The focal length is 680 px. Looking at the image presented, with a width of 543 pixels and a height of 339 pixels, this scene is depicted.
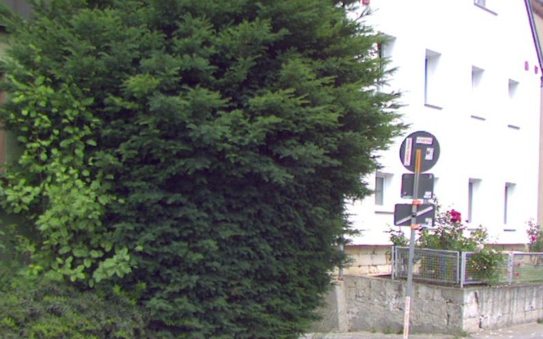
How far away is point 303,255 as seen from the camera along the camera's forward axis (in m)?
7.67

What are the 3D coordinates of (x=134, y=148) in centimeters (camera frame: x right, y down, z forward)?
(-127, -20, 622)

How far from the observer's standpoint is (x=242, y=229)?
272 inches

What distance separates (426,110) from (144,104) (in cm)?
1119

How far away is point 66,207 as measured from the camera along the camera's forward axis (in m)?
6.32

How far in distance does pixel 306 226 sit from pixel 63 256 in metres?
2.64

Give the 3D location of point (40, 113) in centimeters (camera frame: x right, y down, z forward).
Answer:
(-234, -56, 669)

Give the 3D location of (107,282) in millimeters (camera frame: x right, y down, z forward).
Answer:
(-1613, 1060, 6456)

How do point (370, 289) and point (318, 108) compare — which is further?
point (370, 289)

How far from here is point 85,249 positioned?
6.34 m

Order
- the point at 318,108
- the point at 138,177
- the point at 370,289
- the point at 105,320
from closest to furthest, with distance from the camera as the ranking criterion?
the point at 105,320 → the point at 138,177 → the point at 318,108 → the point at 370,289

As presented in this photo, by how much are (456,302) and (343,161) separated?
572 centimetres

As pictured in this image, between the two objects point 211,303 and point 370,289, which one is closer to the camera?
point 211,303

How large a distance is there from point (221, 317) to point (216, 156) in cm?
164

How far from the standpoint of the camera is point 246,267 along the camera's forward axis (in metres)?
7.12

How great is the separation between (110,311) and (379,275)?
25.4 ft

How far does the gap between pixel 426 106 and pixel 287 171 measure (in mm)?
10239

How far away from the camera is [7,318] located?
534 cm

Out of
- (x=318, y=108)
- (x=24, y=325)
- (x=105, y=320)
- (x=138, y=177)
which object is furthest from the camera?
(x=318, y=108)

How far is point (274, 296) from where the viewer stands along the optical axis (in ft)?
24.2

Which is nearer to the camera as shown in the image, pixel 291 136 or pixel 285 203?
pixel 291 136

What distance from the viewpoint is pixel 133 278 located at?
658 centimetres

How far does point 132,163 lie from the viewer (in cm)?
660
